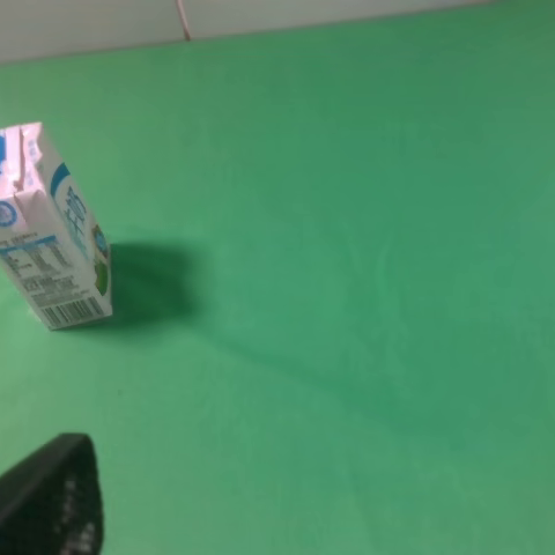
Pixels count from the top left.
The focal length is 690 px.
the carton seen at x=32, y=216 forward distance from tips along the gripper's axis: 26.1 cm
hand lateral shift for the carton: left 16.6 cm
